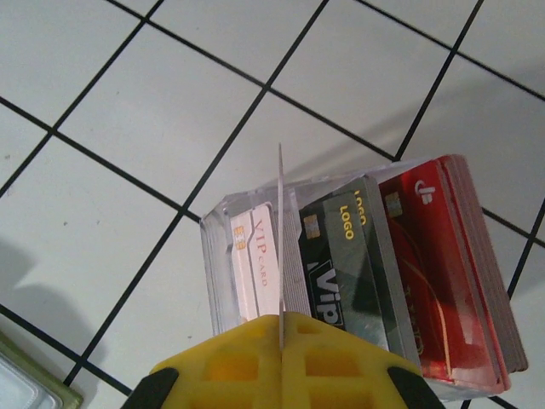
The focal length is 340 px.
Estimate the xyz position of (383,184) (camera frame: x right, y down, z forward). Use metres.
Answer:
(0.052, -0.011, 0.157)

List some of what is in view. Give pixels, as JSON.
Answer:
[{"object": "card", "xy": [279, 230]}, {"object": "clear box", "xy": [215, 275]}]

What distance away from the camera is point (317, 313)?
0.162 metres

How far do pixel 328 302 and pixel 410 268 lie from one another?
0.040 metres

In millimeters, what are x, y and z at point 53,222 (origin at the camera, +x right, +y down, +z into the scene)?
(-132, 9, 200)

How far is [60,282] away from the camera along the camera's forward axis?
193mm

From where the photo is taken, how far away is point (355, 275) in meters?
0.148

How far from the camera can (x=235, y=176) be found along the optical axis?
213 mm

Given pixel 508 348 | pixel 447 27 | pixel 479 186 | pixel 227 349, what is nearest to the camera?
pixel 227 349

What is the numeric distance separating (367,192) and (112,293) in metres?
0.153

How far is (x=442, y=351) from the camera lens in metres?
0.133

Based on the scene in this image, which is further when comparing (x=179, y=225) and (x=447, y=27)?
(x=447, y=27)

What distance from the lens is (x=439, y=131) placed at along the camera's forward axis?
9.01 inches

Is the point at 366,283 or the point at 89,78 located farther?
the point at 89,78

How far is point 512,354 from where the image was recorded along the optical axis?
120 mm

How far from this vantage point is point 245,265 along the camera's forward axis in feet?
0.550

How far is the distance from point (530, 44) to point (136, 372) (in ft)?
1.144

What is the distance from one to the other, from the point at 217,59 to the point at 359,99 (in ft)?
0.334
